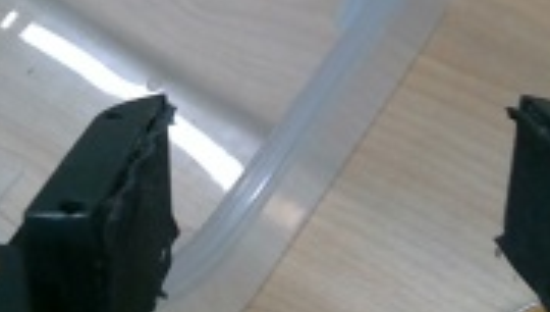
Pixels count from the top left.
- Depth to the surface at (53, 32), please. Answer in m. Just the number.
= 0.256
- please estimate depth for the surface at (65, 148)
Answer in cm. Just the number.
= 23.9
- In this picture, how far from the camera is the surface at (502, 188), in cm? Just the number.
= 22.4
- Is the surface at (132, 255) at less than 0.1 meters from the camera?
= Yes
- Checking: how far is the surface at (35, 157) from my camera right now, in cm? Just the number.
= 23.9
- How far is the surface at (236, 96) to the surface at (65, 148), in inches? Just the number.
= 2.5
